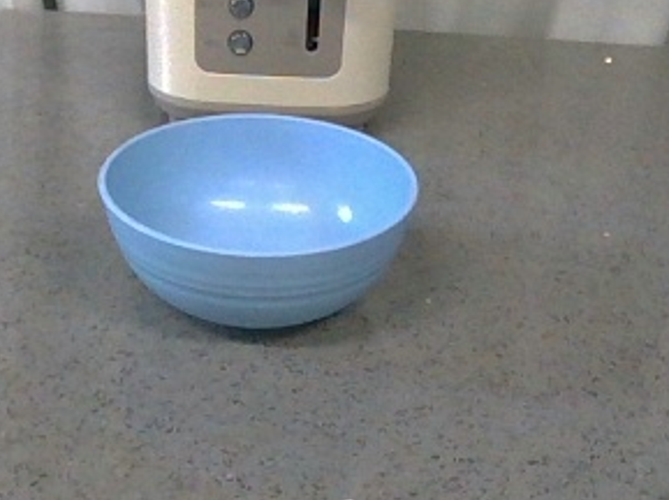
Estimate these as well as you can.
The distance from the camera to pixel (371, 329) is 40.1 cm.
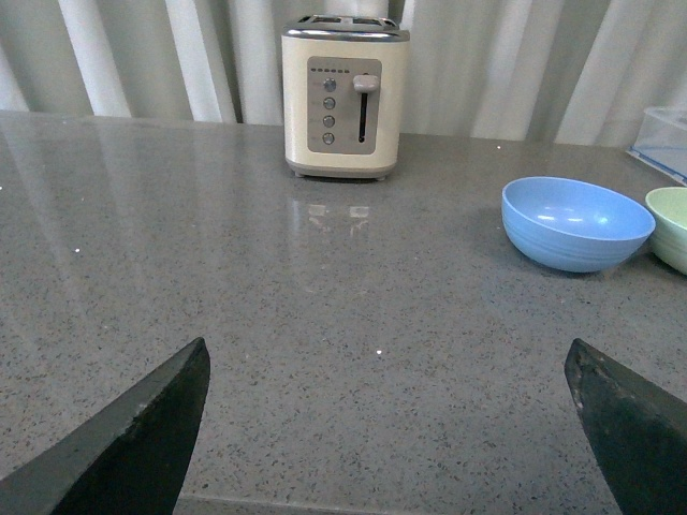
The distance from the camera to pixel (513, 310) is 35.6 cm.
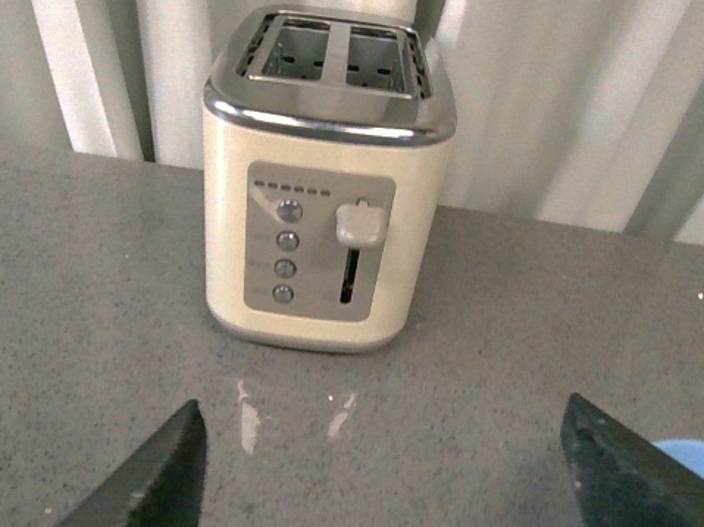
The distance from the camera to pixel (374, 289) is 39.9 cm.
